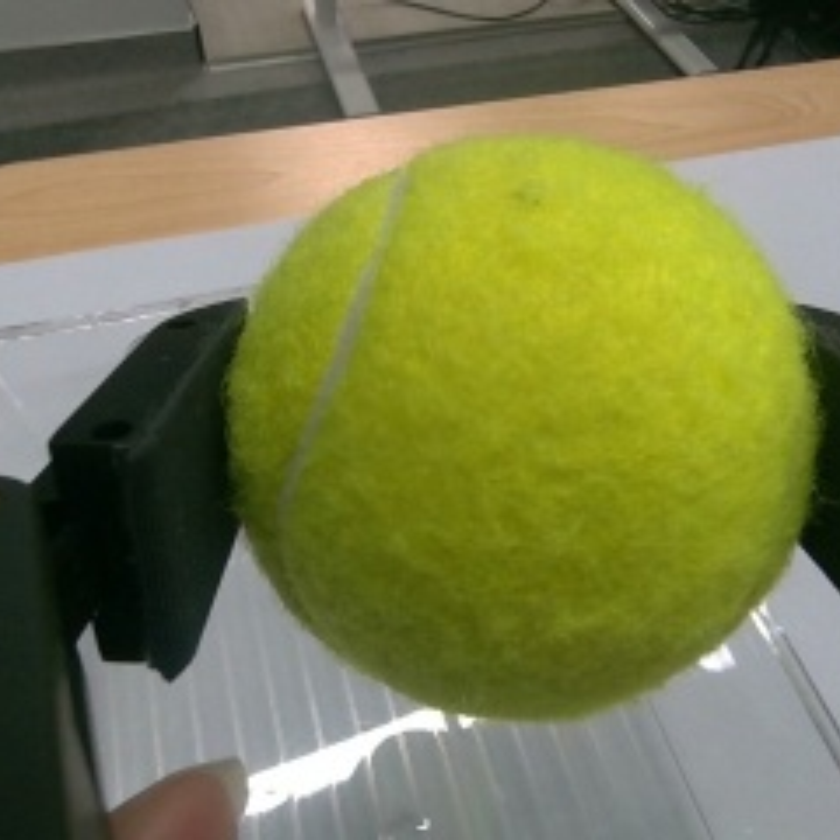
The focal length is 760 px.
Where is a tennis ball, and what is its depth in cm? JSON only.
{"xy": [523, 421], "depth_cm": 7.6}
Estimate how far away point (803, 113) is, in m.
0.456
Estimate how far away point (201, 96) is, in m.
1.561
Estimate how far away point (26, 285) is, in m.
0.296
